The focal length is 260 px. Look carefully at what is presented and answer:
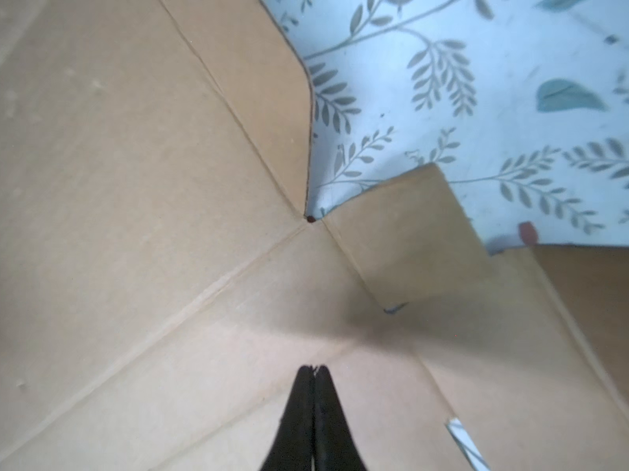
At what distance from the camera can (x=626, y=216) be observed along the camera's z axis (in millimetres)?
96

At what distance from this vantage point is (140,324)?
14.0 cm

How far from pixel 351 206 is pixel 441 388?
8.3cm

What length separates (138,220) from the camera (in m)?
0.134

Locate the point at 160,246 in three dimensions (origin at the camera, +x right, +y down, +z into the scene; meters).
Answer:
(-0.077, 0.005, 0.133)

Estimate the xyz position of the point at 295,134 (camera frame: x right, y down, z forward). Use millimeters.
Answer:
(-9, -42, 115)

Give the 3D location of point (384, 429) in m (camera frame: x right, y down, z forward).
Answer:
(0.032, 0.082, 0.122)

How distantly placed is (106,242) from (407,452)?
0.176 m

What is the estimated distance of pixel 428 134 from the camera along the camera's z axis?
0.346 feet

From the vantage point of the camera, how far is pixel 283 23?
4.38 inches

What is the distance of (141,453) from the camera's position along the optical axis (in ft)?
0.488

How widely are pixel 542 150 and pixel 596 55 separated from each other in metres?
0.034

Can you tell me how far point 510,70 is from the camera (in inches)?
3.86

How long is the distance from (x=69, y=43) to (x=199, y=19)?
0.239 ft

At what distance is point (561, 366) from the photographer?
0.106 m

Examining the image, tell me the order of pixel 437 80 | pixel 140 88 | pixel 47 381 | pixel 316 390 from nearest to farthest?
1. pixel 316 390
2. pixel 437 80
3. pixel 140 88
4. pixel 47 381

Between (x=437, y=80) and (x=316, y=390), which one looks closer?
(x=316, y=390)

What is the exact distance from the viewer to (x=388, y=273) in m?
0.113

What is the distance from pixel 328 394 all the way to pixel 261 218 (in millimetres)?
73

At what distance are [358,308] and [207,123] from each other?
0.105m

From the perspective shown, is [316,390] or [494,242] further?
[494,242]

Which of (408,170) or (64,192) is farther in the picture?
(64,192)

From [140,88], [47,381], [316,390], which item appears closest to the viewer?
[316,390]
